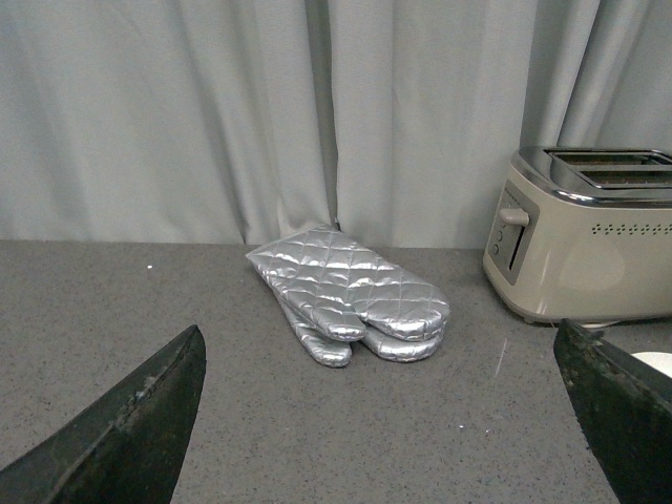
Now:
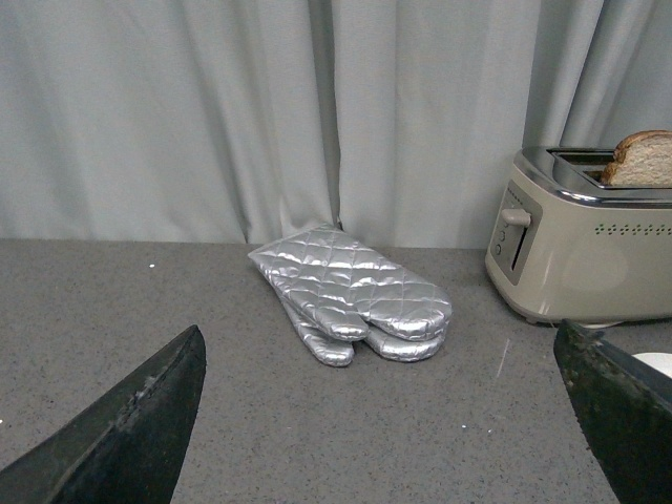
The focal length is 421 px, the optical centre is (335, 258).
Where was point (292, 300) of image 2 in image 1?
[290, 301]
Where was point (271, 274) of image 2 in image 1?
[269, 275]
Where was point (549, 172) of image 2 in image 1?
[546, 172]
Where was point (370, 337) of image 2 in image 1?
[367, 337]
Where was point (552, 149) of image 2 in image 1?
[549, 149]
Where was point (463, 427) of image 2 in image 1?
[460, 427]
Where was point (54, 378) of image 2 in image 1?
[51, 380]
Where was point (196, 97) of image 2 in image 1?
[194, 98]
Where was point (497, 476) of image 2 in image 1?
[494, 476]
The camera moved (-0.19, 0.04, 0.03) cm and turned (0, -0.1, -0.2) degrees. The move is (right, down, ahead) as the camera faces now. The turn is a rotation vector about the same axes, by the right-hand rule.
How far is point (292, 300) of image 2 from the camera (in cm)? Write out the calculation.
Same point in image 1: (290, 301)
Lens distortion: small
Without the rotation = (290, 301) rotated by (0, 0.1, 0.2) degrees = (291, 301)
Shift in x = 291 - 292 = -1 px, too small to triangulate
Depth: about 51.4 cm
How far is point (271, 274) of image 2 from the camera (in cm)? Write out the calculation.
Same point in image 1: (269, 275)
Lens distortion: small
Without the rotation = (269, 275) rotated by (0, 0.1, 0.2) degrees = (270, 275)
Shift in x = 270 - 271 = -1 px, too small to triangulate
Depth: about 55.7 cm
